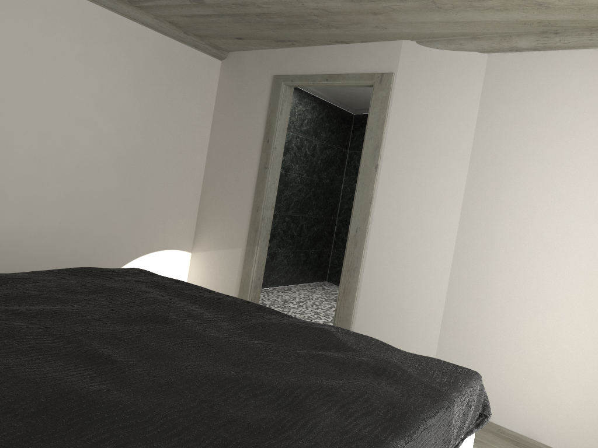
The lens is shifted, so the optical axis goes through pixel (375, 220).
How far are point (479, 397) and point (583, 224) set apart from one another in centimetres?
176

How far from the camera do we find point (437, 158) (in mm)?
4046

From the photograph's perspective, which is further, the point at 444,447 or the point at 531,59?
the point at 531,59

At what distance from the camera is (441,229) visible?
13.1ft

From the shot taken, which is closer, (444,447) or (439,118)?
(444,447)

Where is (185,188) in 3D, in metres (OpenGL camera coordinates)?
(-2.05, 0.35, -5.52)

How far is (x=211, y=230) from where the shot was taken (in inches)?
219

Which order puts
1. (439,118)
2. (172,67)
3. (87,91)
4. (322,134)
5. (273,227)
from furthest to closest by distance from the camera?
1. (322,134)
2. (273,227)
3. (172,67)
4. (87,91)
5. (439,118)

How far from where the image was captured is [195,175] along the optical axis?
18.4ft

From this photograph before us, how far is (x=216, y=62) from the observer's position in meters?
5.62

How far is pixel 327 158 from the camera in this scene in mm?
7886

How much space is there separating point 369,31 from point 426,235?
67.9 inches

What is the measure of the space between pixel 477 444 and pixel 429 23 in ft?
9.64

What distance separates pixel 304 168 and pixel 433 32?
12.6 ft

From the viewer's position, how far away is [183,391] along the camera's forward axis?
4.85 ft

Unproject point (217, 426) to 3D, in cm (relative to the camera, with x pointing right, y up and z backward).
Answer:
(-41, -53, -132)

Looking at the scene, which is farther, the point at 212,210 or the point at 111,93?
the point at 212,210

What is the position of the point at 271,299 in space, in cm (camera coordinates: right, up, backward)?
(-132, -100, -643)

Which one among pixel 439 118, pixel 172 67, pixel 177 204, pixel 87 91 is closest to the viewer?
pixel 439 118

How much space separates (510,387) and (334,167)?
5.18 meters

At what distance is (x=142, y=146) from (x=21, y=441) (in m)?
4.32

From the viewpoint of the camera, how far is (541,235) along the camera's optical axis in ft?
11.7

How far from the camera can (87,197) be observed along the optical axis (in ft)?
14.9
